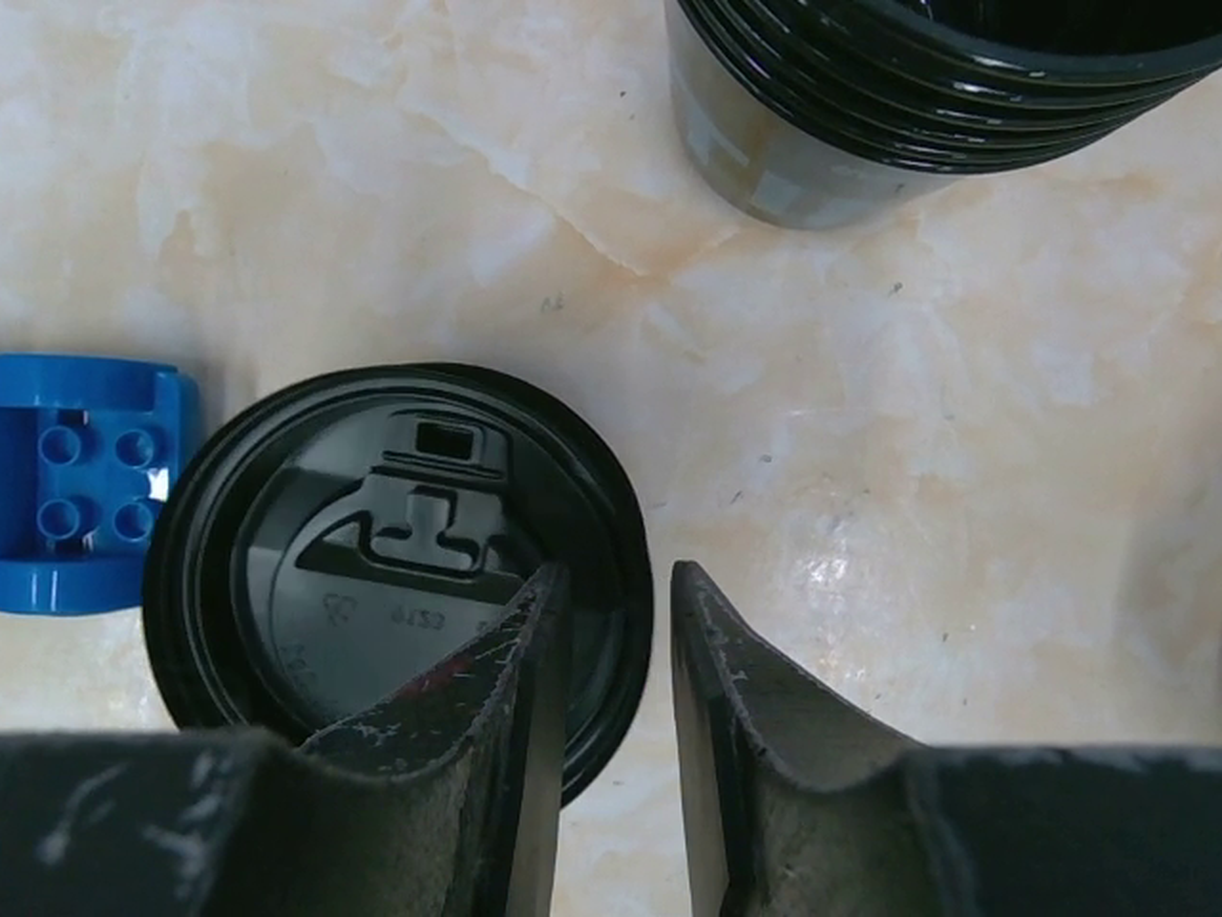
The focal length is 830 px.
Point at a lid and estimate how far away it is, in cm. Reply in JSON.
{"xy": [377, 505], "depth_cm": 15.9}
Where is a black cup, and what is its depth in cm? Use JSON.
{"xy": [848, 100], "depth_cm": 10.2}
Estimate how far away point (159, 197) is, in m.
0.200
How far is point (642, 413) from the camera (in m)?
0.208
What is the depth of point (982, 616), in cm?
21.5
